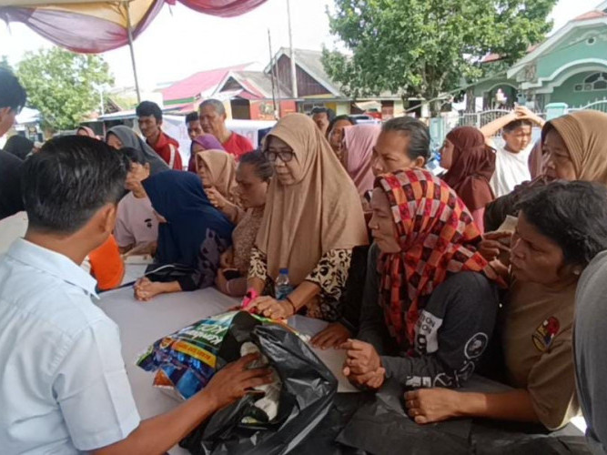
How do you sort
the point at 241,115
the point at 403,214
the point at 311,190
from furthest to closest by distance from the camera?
1. the point at 241,115
2. the point at 311,190
3. the point at 403,214

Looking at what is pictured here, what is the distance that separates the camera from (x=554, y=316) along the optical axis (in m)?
1.14

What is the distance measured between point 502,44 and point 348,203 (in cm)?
1788

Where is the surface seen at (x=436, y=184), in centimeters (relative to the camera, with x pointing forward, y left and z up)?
(136, -41, 13)

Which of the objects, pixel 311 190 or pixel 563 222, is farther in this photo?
pixel 311 190

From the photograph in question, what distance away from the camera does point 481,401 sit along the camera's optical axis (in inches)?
47.1

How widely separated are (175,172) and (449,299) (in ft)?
5.31

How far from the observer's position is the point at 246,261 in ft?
7.18

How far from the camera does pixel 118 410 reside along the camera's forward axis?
882 mm

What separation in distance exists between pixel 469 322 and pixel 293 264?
2.83 ft

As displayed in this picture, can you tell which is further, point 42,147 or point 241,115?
point 241,115

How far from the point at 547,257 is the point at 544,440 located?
0.45 m

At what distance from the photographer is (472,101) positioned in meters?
18.6

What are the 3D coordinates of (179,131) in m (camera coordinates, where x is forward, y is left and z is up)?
(8.58, 2.41, 1.87)

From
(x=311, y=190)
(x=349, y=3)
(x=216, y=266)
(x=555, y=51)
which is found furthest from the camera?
(x=349, y=3)

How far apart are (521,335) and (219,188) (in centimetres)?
200

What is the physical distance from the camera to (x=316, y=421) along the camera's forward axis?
1158 mm

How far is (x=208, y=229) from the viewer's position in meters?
2.26

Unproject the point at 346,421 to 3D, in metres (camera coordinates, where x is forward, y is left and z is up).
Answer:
(1.23, -0.12, -0.54)

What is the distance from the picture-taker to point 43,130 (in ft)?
74.0

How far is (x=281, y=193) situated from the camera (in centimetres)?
200

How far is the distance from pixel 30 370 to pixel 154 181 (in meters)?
1.63
